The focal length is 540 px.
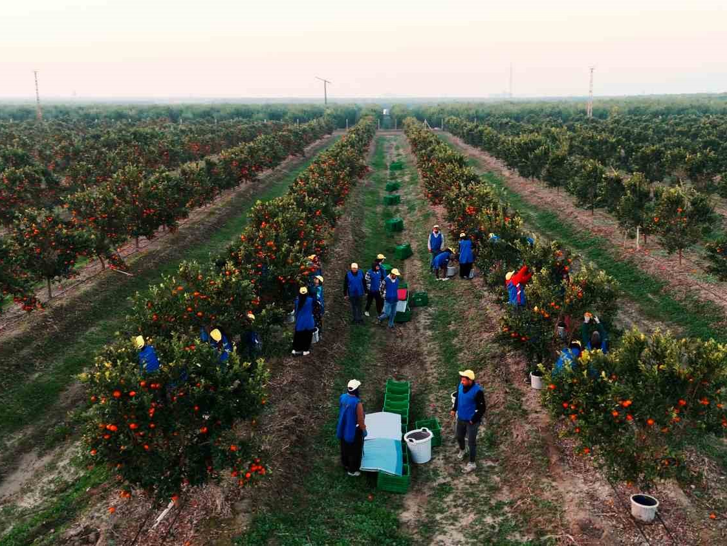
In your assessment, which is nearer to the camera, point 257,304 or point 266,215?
point 257,304

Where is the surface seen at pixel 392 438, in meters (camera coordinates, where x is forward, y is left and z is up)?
(12.25, -0.68, -3.75)

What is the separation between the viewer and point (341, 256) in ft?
91.2

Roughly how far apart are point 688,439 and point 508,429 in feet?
14.7

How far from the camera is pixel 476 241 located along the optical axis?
24088 millimetres

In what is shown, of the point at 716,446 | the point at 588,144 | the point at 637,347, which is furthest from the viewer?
the point at 588,144

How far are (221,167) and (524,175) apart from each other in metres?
25.3

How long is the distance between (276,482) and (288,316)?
8.05 metres

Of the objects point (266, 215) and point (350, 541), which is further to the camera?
point (266, 215)

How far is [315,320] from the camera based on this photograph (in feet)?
56.0

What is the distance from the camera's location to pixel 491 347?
17.5m

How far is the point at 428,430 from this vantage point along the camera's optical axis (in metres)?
13.0

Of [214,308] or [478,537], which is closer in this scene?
[478,537]

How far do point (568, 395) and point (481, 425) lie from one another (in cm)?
457

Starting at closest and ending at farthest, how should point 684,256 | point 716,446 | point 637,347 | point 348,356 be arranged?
point 637,347, point 716,446, point 348,356, point 684,256

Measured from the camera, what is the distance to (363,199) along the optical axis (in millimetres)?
43767

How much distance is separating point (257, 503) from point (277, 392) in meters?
4.25

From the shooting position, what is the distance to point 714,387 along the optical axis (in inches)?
344

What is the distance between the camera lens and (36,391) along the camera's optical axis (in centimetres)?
1576

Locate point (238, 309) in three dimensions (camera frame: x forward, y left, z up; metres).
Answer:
(13.96, 3.14, -0.94)

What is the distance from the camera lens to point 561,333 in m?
14.7

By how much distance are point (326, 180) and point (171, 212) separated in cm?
937

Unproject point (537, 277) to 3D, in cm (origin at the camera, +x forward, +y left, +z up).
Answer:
(1454, -479, -12)
